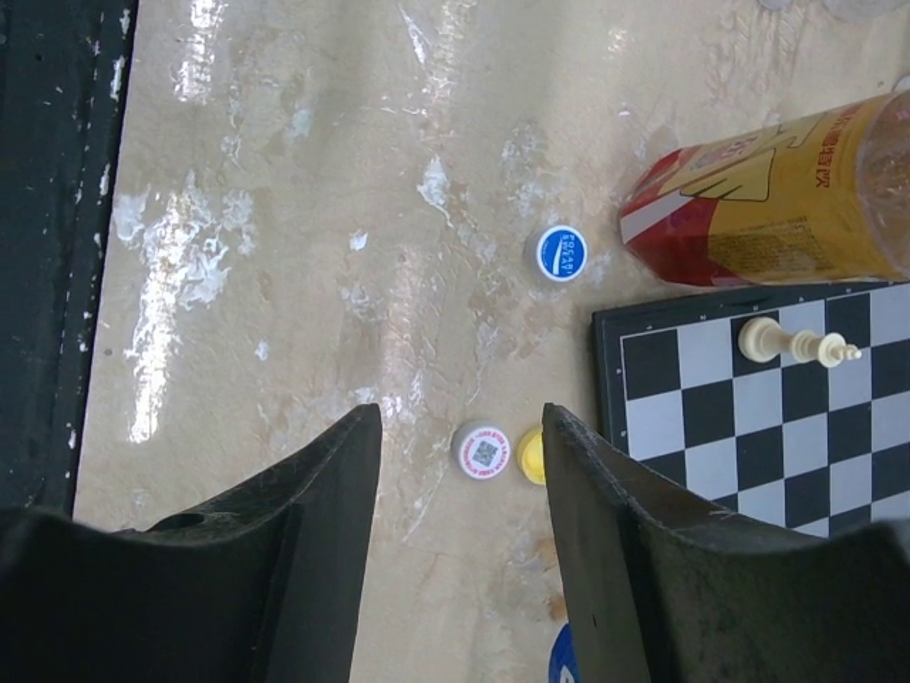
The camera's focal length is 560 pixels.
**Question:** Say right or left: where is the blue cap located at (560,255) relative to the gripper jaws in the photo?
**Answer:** right

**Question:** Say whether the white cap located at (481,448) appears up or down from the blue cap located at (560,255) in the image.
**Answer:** down

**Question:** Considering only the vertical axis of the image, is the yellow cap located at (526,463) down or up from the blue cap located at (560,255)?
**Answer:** down

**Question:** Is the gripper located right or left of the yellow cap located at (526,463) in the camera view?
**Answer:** left

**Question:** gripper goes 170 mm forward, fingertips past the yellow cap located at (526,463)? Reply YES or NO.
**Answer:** YES

